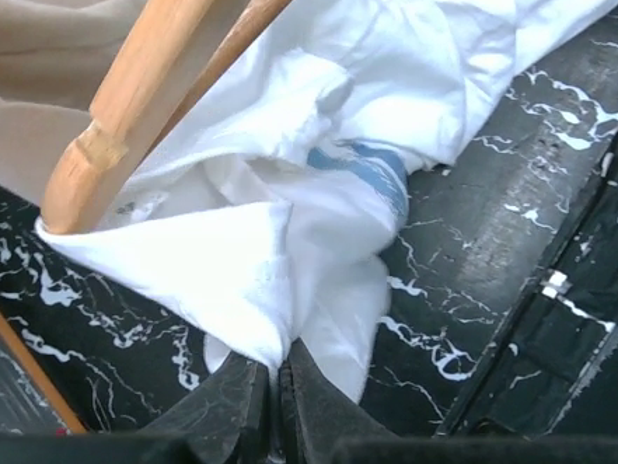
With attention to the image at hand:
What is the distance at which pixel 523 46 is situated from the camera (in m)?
0.43

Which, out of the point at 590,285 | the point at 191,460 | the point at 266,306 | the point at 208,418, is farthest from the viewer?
the point at 590,285

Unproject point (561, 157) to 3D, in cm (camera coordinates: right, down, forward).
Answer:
(19.5, -5.7, 43.7)

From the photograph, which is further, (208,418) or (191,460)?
(208,418)

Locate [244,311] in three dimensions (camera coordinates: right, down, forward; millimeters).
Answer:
(-14, 18, 119)

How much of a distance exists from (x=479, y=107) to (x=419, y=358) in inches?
8.01

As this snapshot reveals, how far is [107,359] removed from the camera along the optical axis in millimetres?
486

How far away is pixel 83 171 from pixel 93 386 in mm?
421

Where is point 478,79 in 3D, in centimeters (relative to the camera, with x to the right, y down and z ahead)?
(12.5, -11.3, 42.1)

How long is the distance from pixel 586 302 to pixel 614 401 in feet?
0.27

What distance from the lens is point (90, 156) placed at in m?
0.13

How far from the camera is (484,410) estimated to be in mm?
452

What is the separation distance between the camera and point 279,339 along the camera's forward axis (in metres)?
0.12

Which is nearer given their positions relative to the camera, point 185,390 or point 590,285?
point 590,285

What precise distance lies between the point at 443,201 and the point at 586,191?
109 mm

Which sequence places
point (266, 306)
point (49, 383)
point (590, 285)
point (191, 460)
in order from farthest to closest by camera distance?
point (49, 383)
point (590, 285)
point (266, 306)
point (191, 460)

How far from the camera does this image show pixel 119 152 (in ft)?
0.42

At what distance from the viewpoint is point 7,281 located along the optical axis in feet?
1.62

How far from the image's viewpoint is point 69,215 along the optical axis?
5.11 inches

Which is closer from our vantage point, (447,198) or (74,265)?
(447,198)

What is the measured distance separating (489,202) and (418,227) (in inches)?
2.31

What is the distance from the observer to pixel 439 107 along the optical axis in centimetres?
37.3

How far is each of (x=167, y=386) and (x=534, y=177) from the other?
1.164 feet
